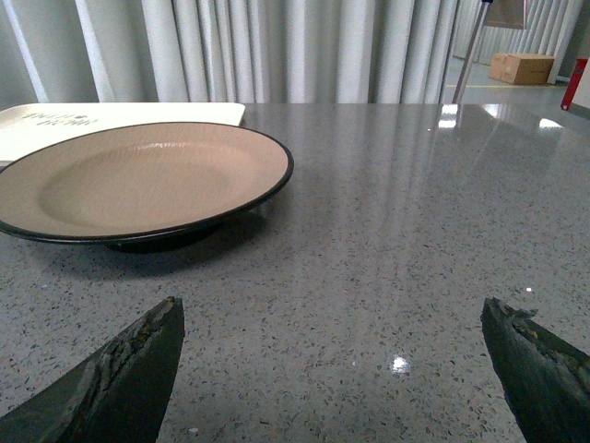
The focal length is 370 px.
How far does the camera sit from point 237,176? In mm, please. About 324 millimetres from the camera.
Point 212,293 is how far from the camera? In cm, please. 23.5 centimetres or so.
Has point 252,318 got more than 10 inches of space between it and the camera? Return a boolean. false
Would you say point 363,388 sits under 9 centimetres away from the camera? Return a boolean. false
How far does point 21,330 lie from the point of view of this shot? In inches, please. Around 8.1 inches.
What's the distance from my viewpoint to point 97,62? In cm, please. Its depth is about 63.5 centimetres.
